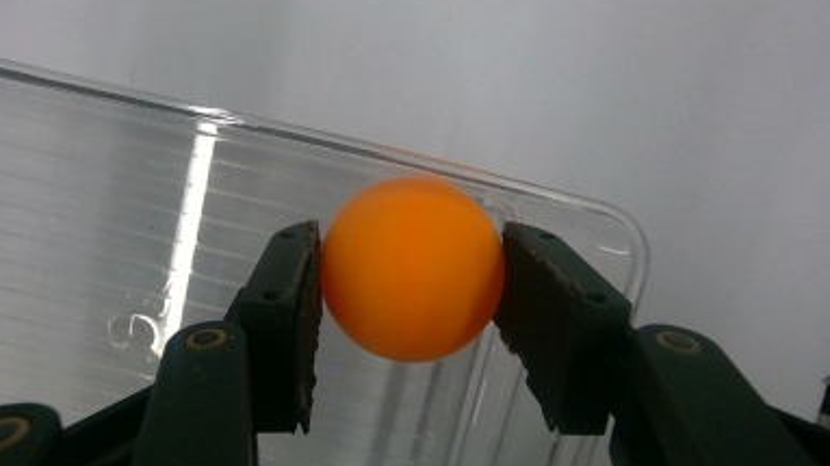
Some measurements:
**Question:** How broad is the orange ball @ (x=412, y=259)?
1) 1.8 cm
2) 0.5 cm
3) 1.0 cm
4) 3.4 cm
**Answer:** 4) 3.4 cm

